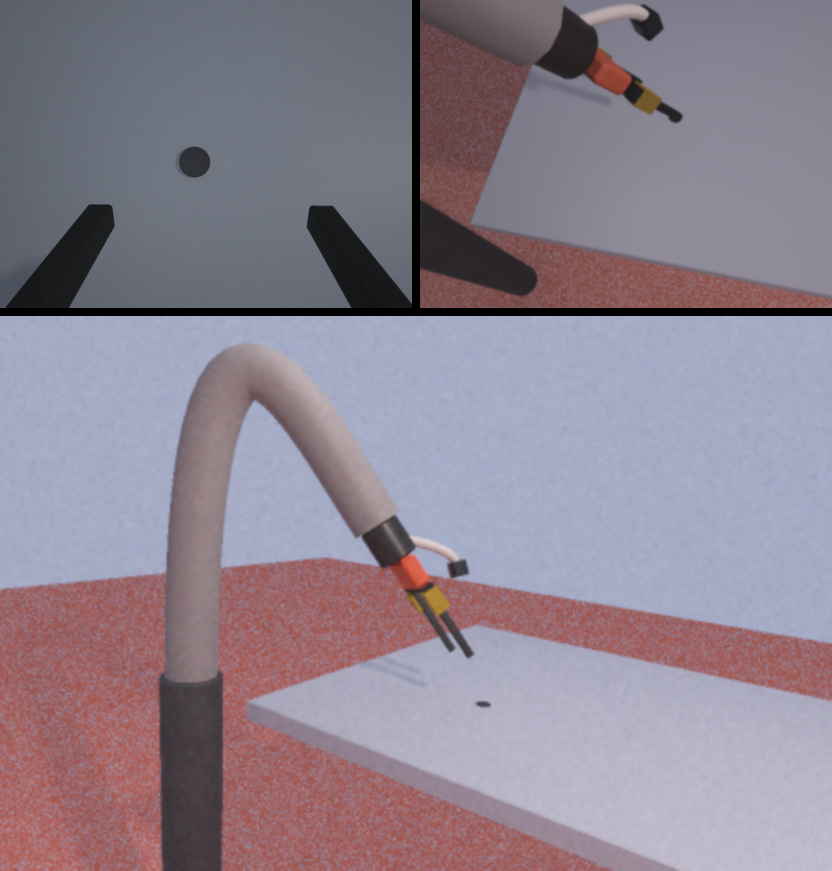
How far into the scene is the coin at 195,161, counting from the camera?
19.4cm

Where along the depth axis is the spot at pixel 91,147, counting from the camera?
18.5cm

Please report the distance between the lens and the spot at pixel 142,21.
21.7cm

I want to know how far the spot at pixel 127,66 is from the camera.
20.5cm

Could you figure out which of the spot at pixel 234,207 and the spot at pixel 396,51 is farther away?
the spot at pixel 396,51

